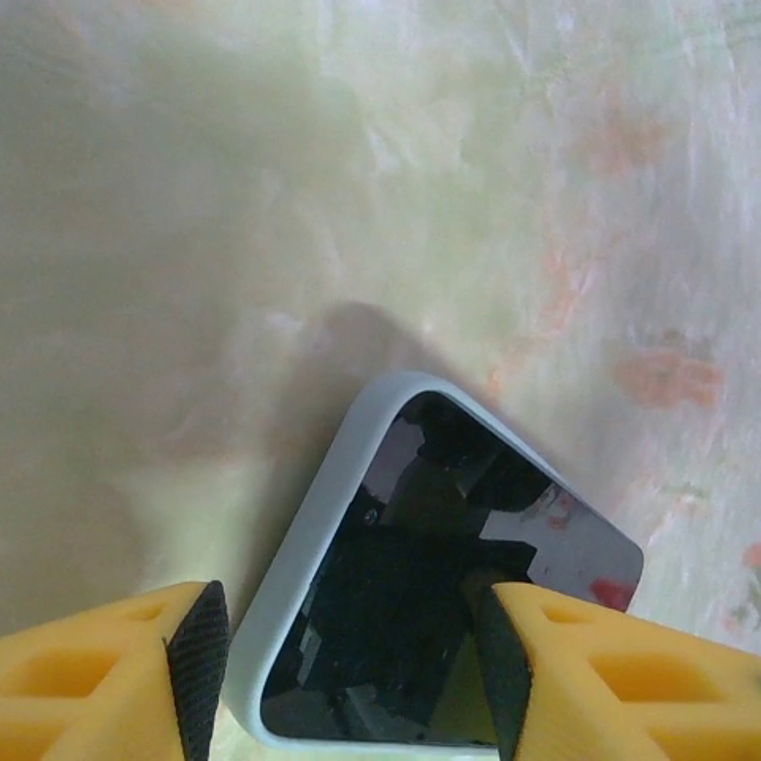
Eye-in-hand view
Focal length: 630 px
**Is my end effector aligned on the pale grey phone case at (316,525) inside 2cm? (yes/no)**
yes

**Camera distance of the pale grey phone case at (316,525), in centimetres? Digits only.**
11.3

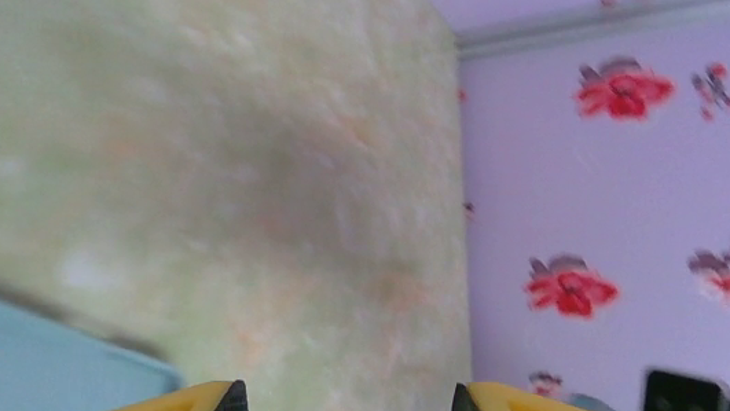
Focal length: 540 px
**Camera distance of the phone case at (2,364), in centimetres? Digits only.**
18.0

